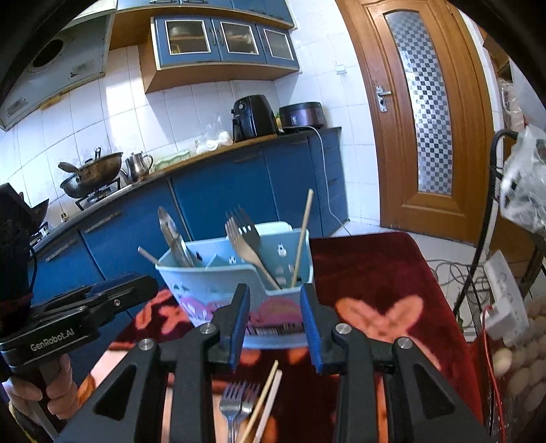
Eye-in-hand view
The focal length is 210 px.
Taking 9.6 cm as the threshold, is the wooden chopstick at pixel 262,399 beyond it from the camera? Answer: Yes.
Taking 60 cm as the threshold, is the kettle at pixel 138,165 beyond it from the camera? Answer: Yes.
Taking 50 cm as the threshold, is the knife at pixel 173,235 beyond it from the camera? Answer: No.
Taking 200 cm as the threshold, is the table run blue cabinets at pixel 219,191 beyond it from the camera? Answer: No.
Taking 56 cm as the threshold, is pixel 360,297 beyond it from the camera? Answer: No.
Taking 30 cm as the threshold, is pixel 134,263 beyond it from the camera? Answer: Yes.
